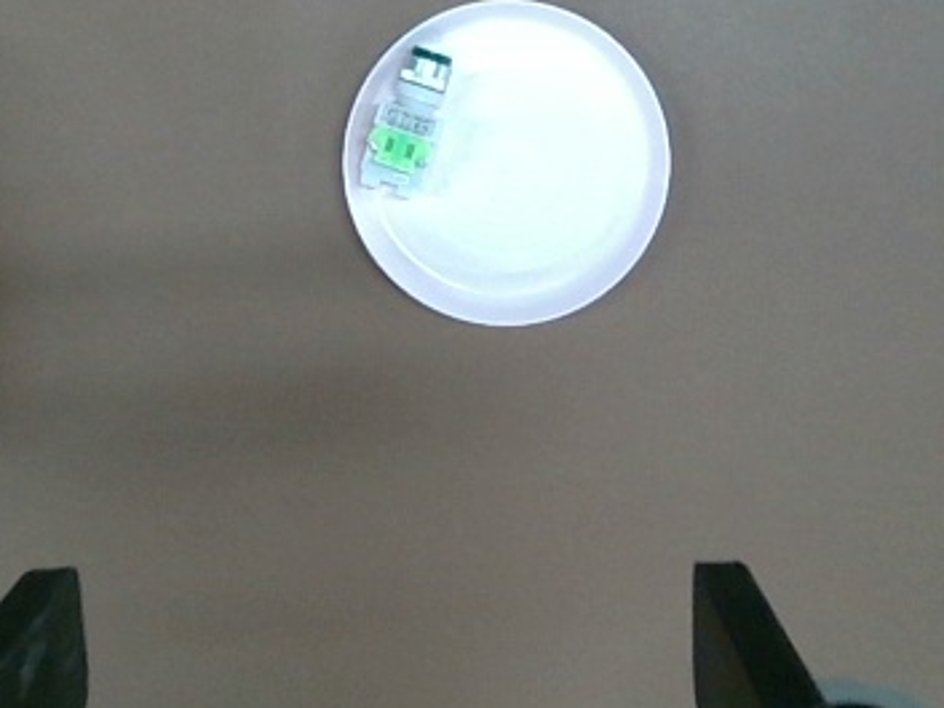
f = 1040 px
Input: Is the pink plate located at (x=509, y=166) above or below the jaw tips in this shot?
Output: above
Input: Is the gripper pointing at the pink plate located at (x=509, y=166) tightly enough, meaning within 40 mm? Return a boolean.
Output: false
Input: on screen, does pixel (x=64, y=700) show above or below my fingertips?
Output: below
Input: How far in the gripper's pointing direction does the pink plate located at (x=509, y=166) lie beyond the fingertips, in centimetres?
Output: 44.2 cm
